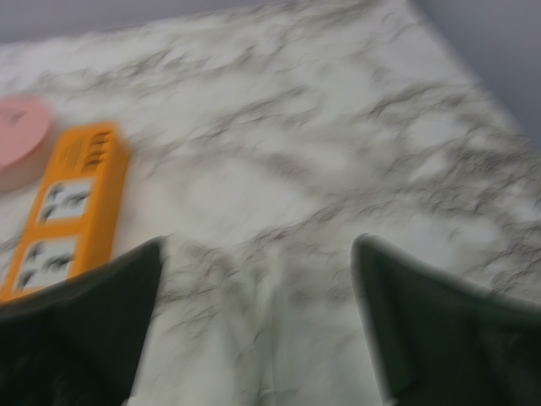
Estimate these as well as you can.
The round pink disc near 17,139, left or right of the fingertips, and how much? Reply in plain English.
214 mm left, more or less.

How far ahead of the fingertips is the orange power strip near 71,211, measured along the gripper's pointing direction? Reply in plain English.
It's 65 mm.

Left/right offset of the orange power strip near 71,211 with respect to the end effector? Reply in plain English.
About 135 mm left, I think.

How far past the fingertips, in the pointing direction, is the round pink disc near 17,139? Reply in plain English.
Looks like 145 mm.

